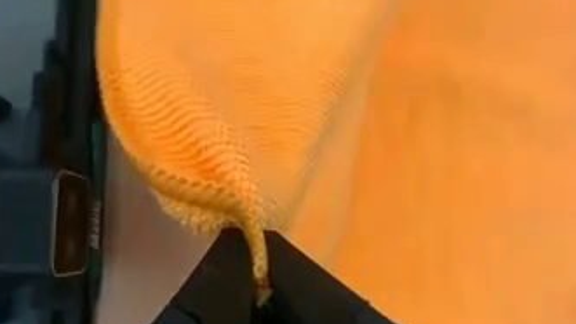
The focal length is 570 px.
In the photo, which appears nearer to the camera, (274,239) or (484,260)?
(274,239)

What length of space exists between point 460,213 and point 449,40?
0.09 metres

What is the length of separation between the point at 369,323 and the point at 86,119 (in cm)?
22.9

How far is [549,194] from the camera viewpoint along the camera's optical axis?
0.956ft

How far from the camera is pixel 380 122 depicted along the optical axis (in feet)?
0.94

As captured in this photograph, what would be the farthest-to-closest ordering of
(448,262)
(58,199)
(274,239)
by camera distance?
(448,262), (58,199), (274,239)

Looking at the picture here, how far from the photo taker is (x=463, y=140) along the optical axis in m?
0.29

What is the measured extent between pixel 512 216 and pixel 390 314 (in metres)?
0.07

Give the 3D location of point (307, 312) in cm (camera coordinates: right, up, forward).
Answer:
(0.2, -1.9, 7.4)

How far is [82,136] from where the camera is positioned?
0.875ft

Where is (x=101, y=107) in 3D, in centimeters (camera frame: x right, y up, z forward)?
(-9.3, 2.7, 27.4)

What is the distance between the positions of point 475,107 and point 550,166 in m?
0.04

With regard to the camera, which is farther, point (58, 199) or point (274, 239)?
point (58, 199)

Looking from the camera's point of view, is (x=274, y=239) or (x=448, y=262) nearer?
(x=274, y=239)

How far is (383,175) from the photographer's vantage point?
28.3 cm

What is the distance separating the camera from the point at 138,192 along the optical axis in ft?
0.89

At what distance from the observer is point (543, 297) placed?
0.29 metres

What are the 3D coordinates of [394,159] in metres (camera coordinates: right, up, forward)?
(0.050, 0.001, 0.284)

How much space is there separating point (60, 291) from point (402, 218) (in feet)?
0.54

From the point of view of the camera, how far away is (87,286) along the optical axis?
0.26 m

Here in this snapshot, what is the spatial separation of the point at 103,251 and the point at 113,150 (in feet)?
0.16

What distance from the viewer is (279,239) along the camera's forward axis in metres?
0.10

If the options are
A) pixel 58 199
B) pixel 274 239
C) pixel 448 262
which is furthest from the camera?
pixel 448 262
